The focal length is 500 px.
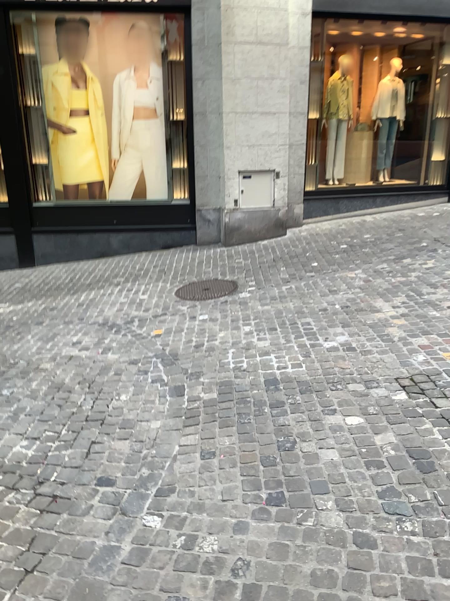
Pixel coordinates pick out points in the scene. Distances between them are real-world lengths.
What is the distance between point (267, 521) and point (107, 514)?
69 centimetres

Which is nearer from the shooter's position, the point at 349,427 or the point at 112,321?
the point at 349,427

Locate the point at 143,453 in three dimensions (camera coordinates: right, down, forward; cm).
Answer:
(-42, 83, 260)

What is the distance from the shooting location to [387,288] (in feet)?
15.9

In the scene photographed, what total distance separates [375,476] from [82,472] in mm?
1397

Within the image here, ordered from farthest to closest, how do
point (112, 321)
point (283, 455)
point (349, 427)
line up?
point (112, 321) → point (349, 427) → point (283, 455)

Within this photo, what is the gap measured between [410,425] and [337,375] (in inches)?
26.6

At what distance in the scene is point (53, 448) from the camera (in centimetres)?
265

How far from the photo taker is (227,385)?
3.30m

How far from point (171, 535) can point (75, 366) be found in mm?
1971

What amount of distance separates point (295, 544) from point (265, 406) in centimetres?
109

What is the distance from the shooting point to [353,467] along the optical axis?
7.68ft

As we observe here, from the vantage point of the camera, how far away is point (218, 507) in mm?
2168

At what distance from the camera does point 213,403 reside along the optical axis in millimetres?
3078

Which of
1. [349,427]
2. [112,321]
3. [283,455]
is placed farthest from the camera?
[112,321]

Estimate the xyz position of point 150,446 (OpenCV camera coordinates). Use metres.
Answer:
(-0.40, 0.81, 2.66)

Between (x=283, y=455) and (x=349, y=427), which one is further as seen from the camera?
(x=349, y=427)

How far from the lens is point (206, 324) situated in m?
4.48

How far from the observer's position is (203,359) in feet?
12.3

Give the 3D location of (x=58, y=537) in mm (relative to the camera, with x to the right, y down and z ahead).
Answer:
(-674, 991, 2029)

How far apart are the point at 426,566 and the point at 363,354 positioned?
1818 millimetres

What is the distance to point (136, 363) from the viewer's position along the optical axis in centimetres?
375
